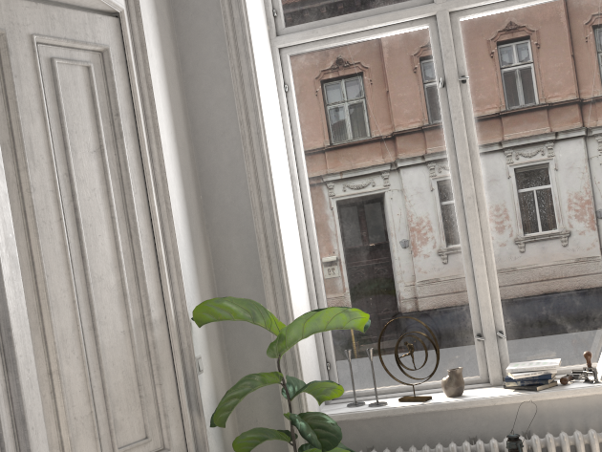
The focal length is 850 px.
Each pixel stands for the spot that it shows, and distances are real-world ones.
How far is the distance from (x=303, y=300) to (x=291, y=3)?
5.14 ft

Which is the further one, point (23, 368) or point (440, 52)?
point (440, 52)

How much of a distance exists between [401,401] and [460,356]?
0.40 meters

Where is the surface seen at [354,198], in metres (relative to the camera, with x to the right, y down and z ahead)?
(0.28, -0.14, 4.48)

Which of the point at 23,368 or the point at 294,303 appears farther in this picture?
the point at 294,303

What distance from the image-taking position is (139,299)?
10.8 feet

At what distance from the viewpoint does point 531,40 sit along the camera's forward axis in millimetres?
4326

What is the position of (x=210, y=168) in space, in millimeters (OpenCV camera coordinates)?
(-435, -275, 4089)

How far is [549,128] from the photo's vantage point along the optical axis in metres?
4.31

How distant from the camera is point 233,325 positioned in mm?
4068

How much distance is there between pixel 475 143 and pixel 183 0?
63.2 inches

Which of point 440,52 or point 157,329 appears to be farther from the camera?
point 440,52

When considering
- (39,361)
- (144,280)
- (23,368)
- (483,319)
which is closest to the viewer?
(23,368)

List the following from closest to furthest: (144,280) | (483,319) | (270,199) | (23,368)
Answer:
(23,368) → (144,280) → (270,199) → (483,319)

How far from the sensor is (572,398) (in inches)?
160

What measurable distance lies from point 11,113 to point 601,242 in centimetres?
286

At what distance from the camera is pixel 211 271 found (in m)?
4.07

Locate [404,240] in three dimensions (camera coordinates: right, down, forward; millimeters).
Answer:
(537, 76, 4432)

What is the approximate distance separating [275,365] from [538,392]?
125 centimetres

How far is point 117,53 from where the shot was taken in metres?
3.38

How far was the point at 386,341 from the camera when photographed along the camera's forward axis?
4448 millimetres

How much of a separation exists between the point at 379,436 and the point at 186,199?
1.53m

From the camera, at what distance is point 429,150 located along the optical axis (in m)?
4.41
